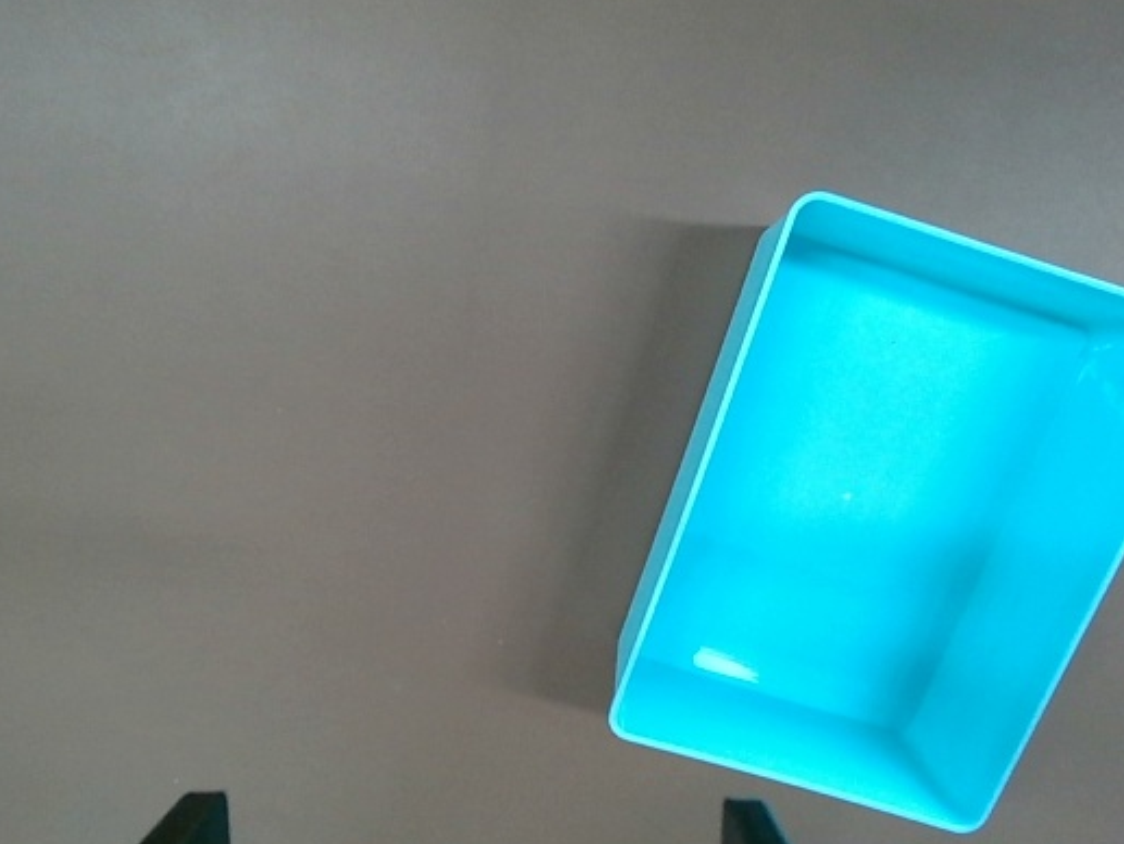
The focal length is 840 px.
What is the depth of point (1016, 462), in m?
0.545
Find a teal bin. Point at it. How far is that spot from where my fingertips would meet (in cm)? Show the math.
Where the fingertips would meet: at (482, 816), depth ≈ 16.4 cm
Teal bin: at (946, 420), depth ≈ 54.0 cm
Forward = object depth - fingertip depth = 54.0 - 16.4 = 37.6 cm
Right of the fingertips ≈ 27.5 cm
Down from the fingertips ≈ -11.7 cm
Straight-line distance = √(forward² + right² + down²) = √(37.6² + 27.5² + (-11.7)²) = 48.0 cm
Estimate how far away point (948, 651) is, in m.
0.577
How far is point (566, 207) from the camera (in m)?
0.517
